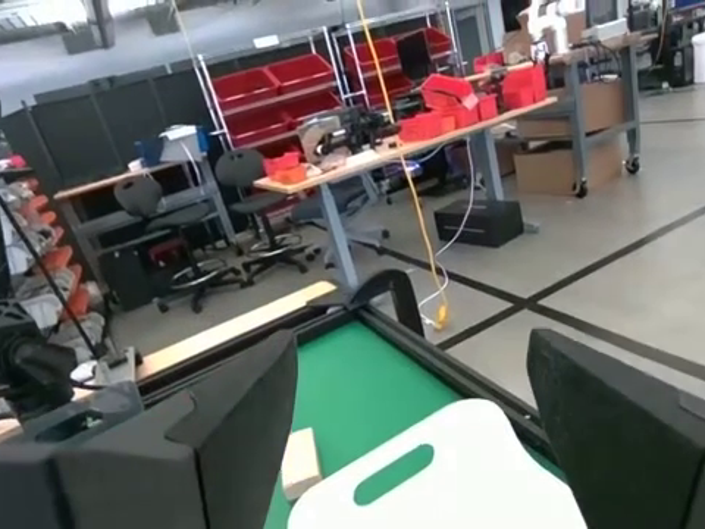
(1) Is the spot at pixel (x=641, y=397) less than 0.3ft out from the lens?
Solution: yes
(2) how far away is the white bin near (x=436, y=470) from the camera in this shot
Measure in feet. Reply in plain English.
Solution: Along the camera's viewing axis, the white bin near (x=436, y=470) is 0.9ft out.
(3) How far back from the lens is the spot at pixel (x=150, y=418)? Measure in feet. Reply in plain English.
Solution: The range from the camera to the spot at pixel (x=150, y=418) is 0.2ft.
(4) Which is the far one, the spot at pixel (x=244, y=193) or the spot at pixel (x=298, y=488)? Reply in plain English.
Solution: Comparing the spot at pixel (x=298, y=488) and the spot at pixel (x=244, y=193), the more distant object is the spot at pixel (x=244, y=193).
